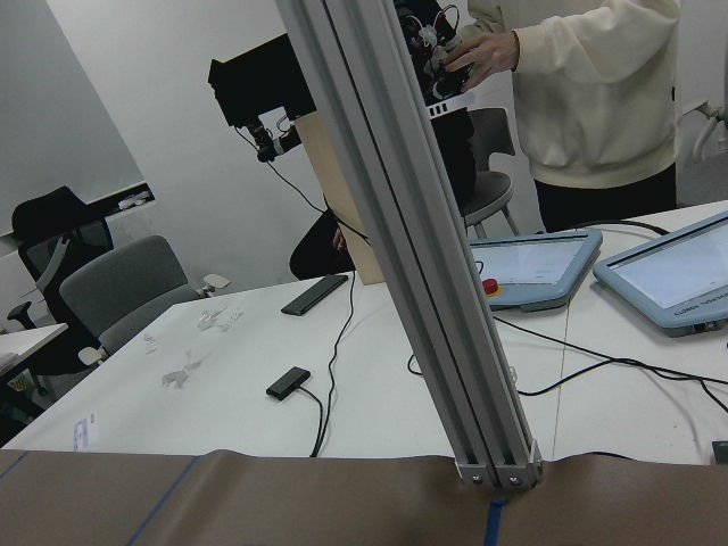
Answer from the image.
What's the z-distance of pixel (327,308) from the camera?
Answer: 117.9 cm from the camera.
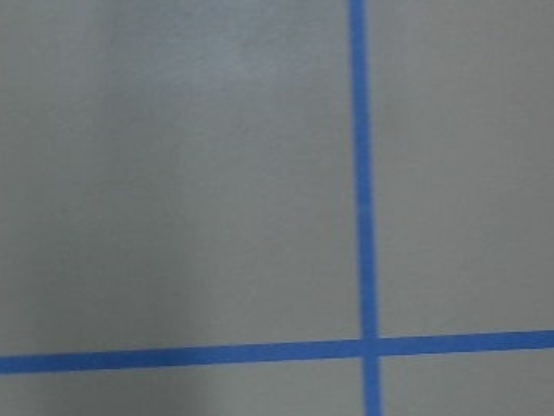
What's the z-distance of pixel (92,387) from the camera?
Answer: 39.7 cm from the camera.
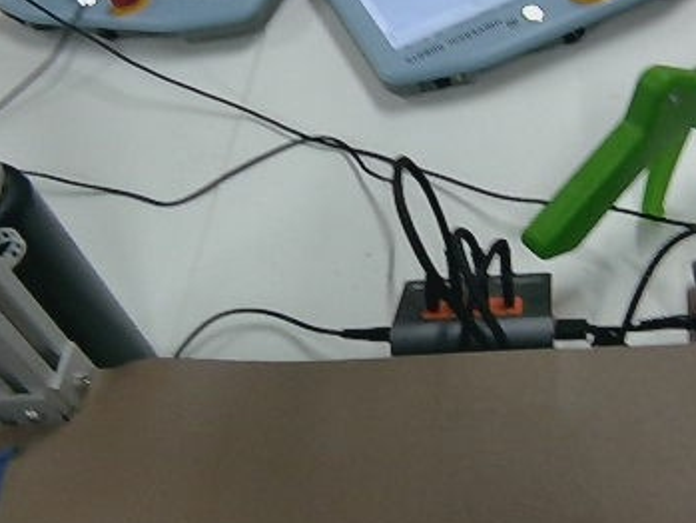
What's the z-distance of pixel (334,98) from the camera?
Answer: 61.3 cm from the camera.
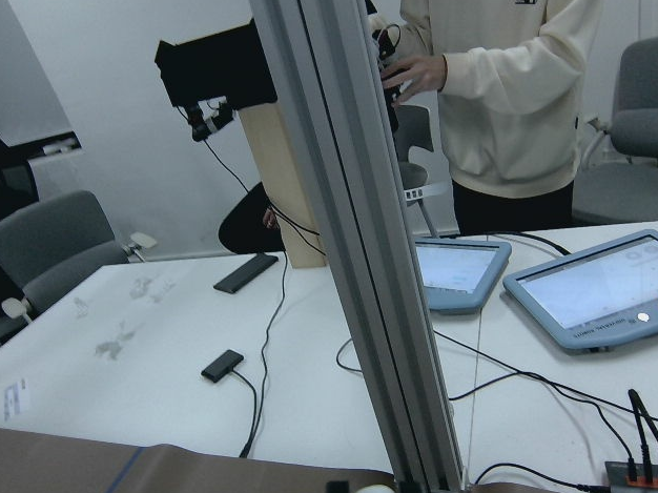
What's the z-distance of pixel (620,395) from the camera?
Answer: 64.5 cm from the camera.
